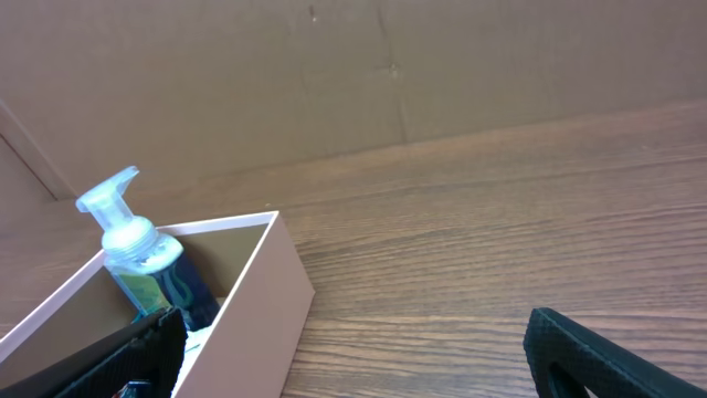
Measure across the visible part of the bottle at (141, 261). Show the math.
Physical span ≈ 6.2 cm
Opposite edges: (115, 278), (177, 241)
Span in pixels = √((177 − 115)² + (278 − 241)²) = 72 px
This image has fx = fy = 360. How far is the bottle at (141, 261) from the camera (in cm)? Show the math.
Distance = focal length × physical span ÷ span in pixels = 360 × 6.2 ÷ 72 = 31.0 cm
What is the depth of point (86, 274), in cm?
31.9
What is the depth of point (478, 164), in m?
0.51
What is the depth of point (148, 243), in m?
0.31
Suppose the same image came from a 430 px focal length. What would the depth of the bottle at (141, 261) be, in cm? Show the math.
Distance = focal length × physical span ÷ span in pixels = 430 × 6.2 ÷ 72 = 37.0 cm
